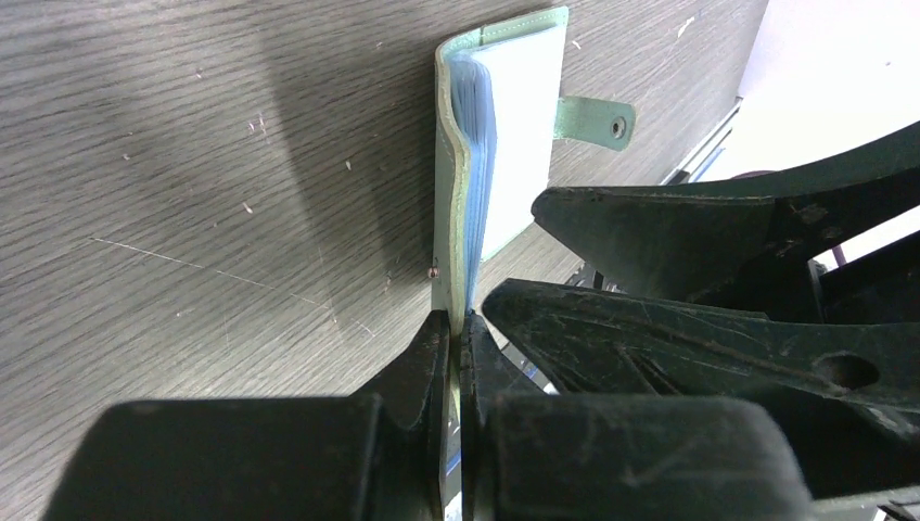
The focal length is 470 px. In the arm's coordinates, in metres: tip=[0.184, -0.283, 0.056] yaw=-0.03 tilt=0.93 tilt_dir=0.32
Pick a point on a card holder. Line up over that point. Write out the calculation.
Card holder: at (519, 130)
Spot straight below the gripper: (360, 271)
Offset right in the image: about 0.089 m
Offset up in the image: about 0.032 m
Image right, in the arm's axes = (cos(yaw), sin(yaw)) = (cos(-0.03), sin(-0.03)) = (1.000, -0.030)
Image up, in the arm's axes = (-sin(yaw), cos(yaw)) = (0.030, 1.000)
Move = offset right * image right + offset up * image up = 0.089 * (1.000, -0.030) + 0.032 * (0.030, 1.000) = (0.090, 0.029) m
New position = tip + move = (0.184, -0.283) + (0.090, 0.029) = (0.274, -0.254) m
Distance to move = sqrt(0.090^2 + 0.029^2) = 0.095 m
Lined up before the move (within 0.02 m)? 0.095 >= 0.02, so no
